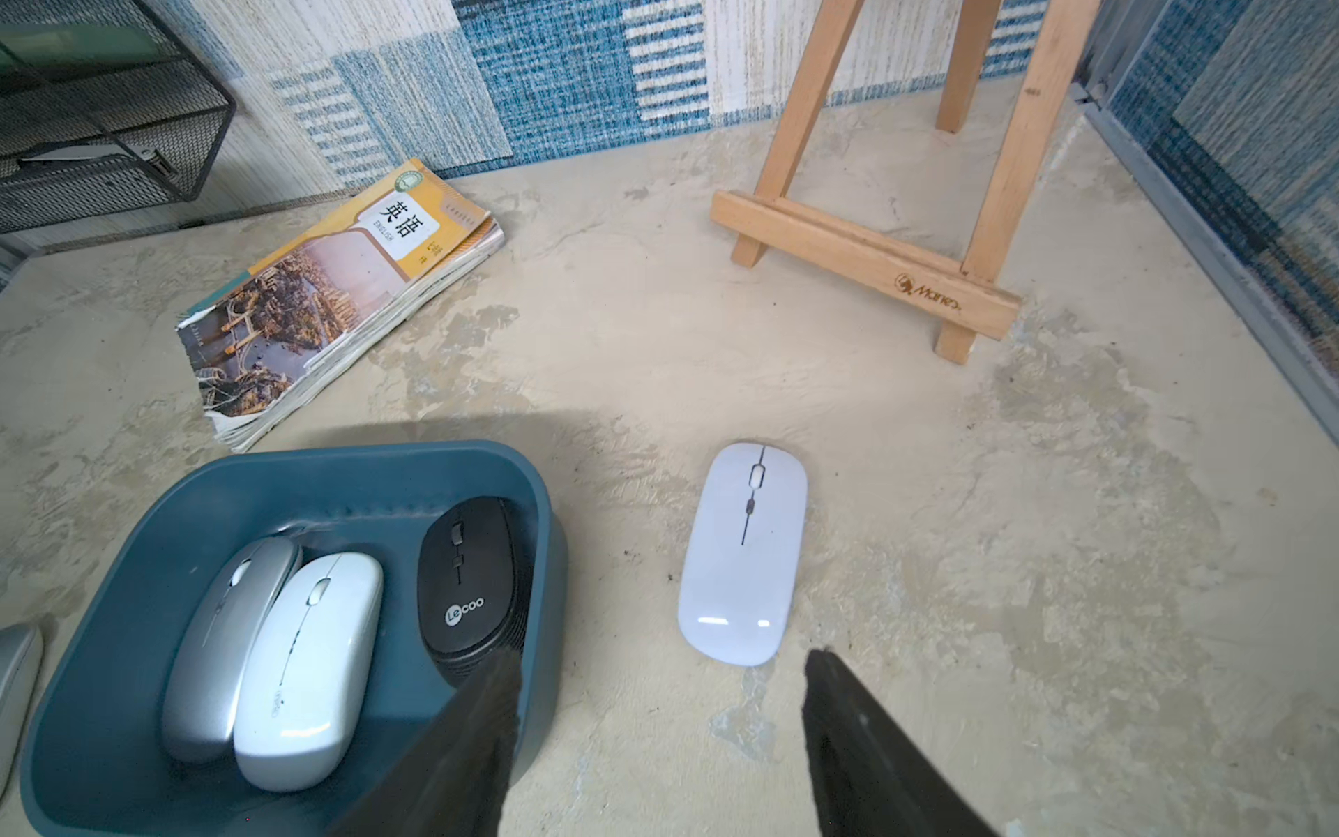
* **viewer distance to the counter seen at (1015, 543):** 24.9 cm.
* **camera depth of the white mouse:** 24.5 cm.
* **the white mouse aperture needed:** 5.7 cm.
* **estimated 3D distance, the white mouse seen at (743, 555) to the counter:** 14.5 cm.
